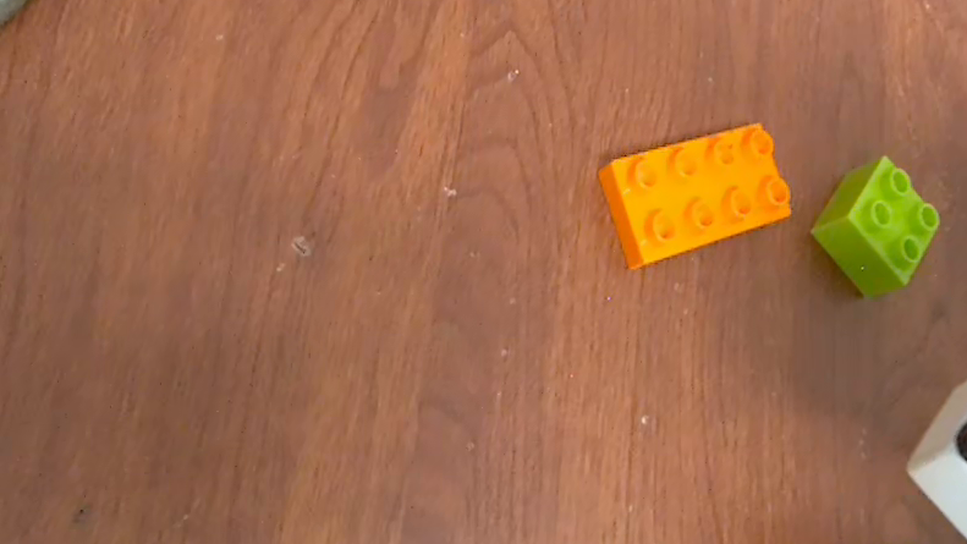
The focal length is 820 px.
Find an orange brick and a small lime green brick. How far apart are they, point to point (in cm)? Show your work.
Orange brick: at (694, 192), depth ≈ 27.1 cm
Small lime green brick: at (873, 227), depth ≈ 28.5 cm
Offset in the image plane ≈ 6.5 cm
Depth offset = 28.5 - 27.1 = 1.4 cm
Straight-line distance = sqrt(offset in the image plane^2 + depth offset^2) = sqrt(6.5^2 + 1.4^2) = 6.6 cm
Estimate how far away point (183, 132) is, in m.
0.214
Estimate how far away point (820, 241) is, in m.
0.293
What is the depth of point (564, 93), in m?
0.265
